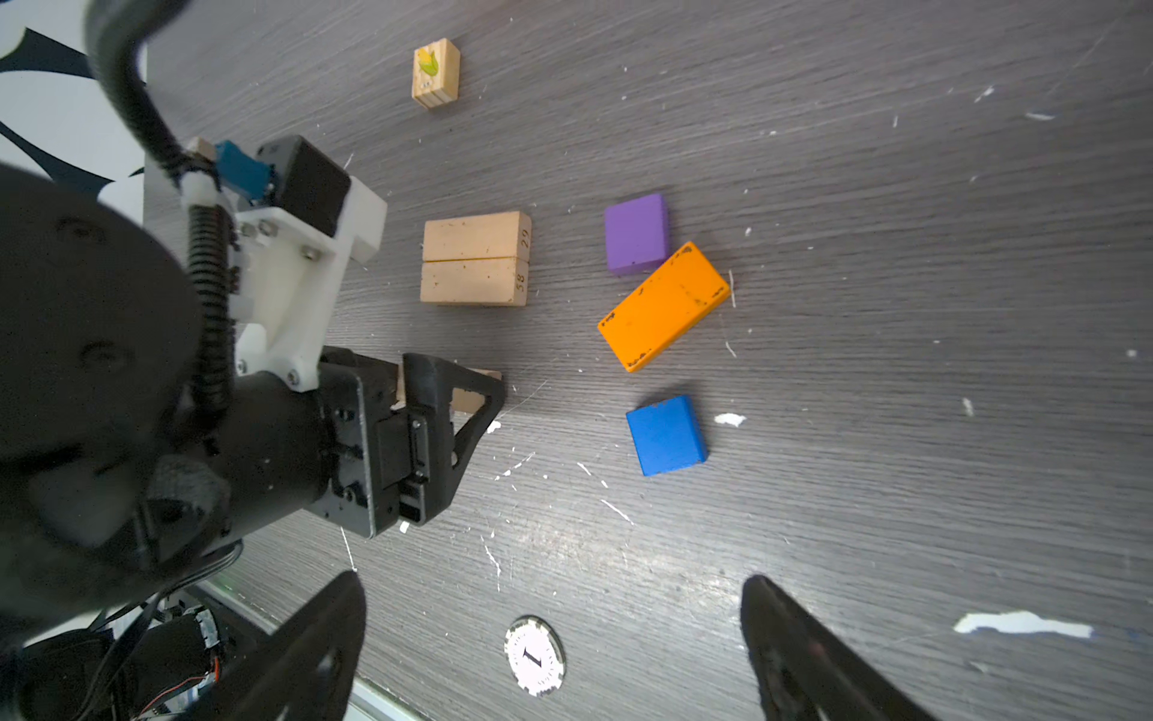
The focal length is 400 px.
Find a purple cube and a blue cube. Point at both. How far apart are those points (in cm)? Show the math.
Purple cube: at (637, 235), depth ≈ 19.6 cm
Blue cube: at (667, 434), depth ≈ 18.7 cm
Offset across the image ≈ 9.0 cm
Depth offset = 19.6 - 18.7 = 0.9 cm
Straight-line distance = √(offset across the image² + depth offset²) = √(9.0² + 0.9²) = 9.0 cm
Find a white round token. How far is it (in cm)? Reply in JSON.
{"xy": [535, 654], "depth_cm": 23.2}
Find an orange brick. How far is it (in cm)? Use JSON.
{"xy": [664, 305], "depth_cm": 19.0}
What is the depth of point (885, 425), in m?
0.161
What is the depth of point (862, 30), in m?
0.168
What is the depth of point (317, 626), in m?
0.076
